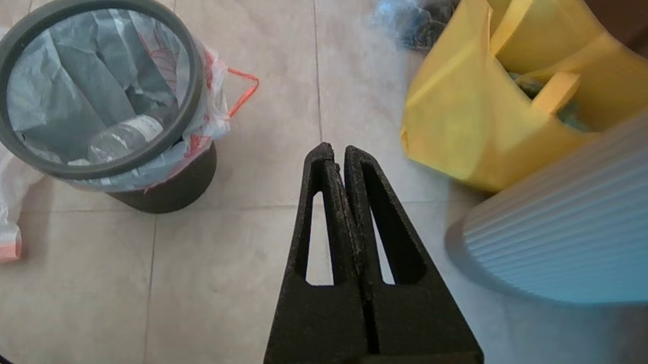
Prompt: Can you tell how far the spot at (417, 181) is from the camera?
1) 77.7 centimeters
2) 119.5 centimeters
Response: 1)

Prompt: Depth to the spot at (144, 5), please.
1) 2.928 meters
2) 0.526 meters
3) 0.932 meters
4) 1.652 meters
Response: 2)

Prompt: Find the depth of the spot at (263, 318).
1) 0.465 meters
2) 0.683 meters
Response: 2)

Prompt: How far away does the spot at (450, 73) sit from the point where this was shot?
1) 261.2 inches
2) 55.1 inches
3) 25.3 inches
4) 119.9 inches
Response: 3)

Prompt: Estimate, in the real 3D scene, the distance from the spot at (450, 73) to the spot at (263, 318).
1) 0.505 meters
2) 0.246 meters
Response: 1)

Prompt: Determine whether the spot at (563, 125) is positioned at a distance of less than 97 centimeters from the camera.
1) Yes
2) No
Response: 1)

